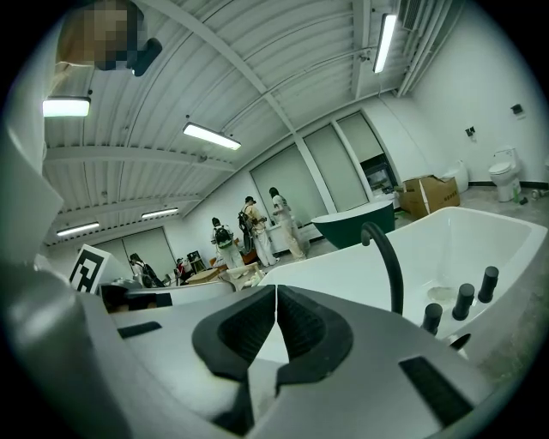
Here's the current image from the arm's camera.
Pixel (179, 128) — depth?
157.6 cm.
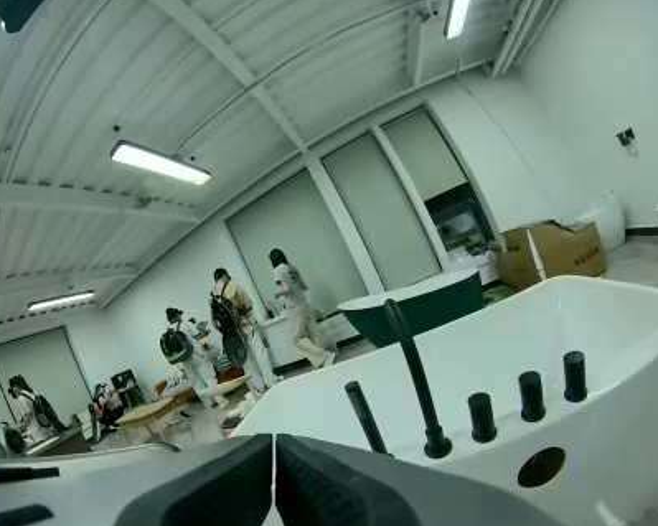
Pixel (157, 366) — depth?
421.9 cm.
